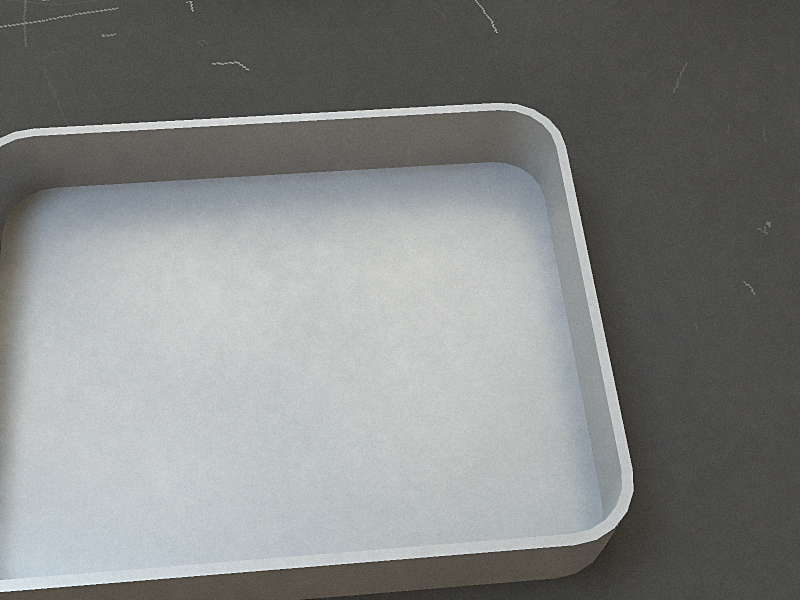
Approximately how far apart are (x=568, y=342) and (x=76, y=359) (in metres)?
0.110

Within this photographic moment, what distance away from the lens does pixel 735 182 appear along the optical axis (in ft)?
0.875

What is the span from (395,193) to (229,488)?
0.083 m

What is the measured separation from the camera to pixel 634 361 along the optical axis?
0.241 metres

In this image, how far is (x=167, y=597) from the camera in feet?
0.667

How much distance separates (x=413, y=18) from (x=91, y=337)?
0.409 ft

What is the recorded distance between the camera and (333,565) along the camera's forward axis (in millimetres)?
194

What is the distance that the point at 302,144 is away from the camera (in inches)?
9.92

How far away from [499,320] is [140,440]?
8.3 cm

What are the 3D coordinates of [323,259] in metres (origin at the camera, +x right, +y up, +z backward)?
(-0.018, 0.009, -0.249)

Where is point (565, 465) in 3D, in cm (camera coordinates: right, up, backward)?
(3.5, -3.5, -22.5)

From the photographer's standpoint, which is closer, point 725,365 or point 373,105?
point 725,365

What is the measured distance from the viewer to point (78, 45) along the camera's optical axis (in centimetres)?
28.5

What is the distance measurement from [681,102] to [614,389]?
0.333 ft

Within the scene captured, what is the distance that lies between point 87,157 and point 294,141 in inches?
1.91

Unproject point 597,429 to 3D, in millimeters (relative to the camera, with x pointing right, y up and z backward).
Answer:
(41, -27, -221)

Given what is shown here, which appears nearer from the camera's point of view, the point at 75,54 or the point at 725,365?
the point at 725,365

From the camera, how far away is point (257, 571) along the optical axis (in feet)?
0.634

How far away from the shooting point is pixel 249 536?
0.710ft

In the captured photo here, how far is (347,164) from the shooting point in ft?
0.854
